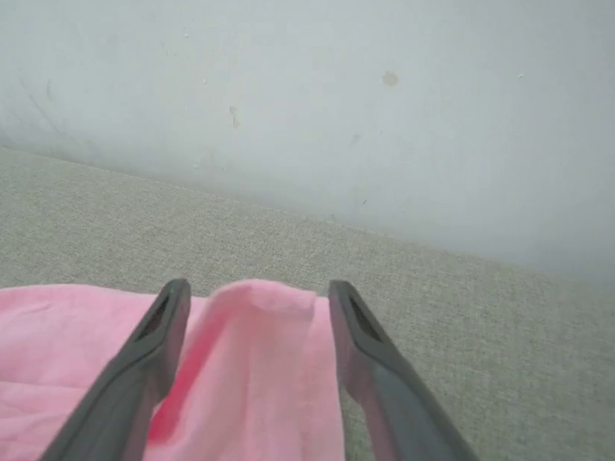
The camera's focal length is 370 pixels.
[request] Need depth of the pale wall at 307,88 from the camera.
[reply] 26.8 centimeters.
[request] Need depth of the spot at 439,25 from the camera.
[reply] 21.9 centimeters.
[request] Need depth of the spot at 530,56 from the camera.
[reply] 21.8 centimeters.
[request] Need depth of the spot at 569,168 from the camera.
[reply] 25.6 centimeters.
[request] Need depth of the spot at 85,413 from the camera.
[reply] 6.0 centimeters.
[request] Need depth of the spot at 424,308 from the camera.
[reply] 20.1 centimeters.
